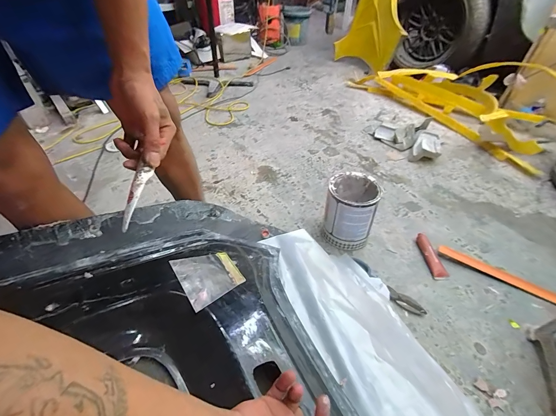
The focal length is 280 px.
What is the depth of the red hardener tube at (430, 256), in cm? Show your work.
Opposite edges: (418, 233), (444, 278)
Physical size: about 17.2 cm
Size in pixels = sqrt((444 - 418)^2 + (278 - 233)^2) = 52 px
Distance = focal length * physical size / size in pixels = 280 * 17.2 / 52 = 92.6 cm
